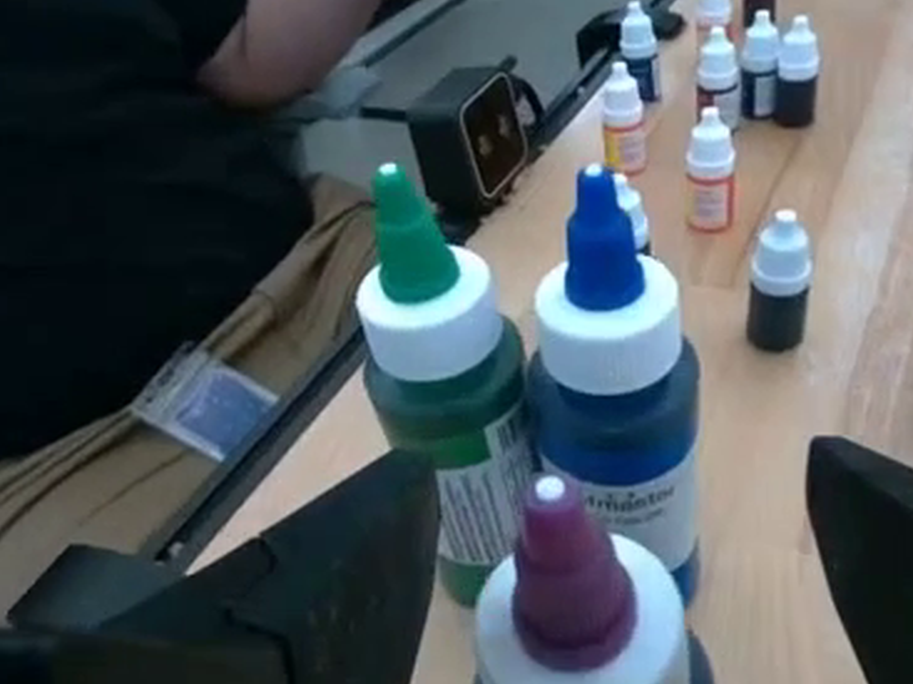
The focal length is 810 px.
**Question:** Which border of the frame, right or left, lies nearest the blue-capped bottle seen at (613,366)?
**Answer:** Right

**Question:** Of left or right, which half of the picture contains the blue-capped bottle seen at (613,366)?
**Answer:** Right

